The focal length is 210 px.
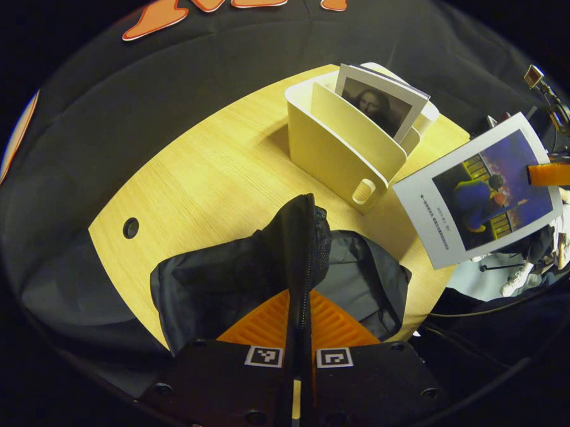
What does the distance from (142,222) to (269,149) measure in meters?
0.372

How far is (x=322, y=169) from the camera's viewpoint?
1.224ft

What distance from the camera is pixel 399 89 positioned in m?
0.220

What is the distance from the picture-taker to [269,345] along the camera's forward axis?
0.072 m

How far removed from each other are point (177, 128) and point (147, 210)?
25.3 cm

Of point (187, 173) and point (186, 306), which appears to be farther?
point (187, 173)

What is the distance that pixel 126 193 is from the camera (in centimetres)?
43.8

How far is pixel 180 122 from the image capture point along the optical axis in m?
0.428

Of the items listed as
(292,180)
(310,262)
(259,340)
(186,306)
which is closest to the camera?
(259,340)

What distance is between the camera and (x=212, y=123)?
0.507 meters

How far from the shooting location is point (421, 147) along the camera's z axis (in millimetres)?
466

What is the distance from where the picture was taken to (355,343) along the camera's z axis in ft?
0.233

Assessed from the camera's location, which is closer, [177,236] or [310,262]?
[310,262]

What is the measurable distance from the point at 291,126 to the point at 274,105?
27.6cm

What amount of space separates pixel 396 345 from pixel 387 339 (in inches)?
12.90

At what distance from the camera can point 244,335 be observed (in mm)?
79

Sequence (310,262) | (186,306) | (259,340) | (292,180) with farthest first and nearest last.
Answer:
(292,180) → (186,306) → (310,262) → (259,340)

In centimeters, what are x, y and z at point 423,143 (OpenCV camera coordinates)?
(41.6, -24.5, 47.1)

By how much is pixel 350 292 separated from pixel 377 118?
365mm

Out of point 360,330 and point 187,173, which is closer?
point 360,330

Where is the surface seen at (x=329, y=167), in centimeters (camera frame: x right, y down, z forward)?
(7.9, -9.4, 34.5)

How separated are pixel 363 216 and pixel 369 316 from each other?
0.226 m

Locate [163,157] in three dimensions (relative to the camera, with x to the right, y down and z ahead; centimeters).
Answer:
(-34.0, -17.5, 47.2)
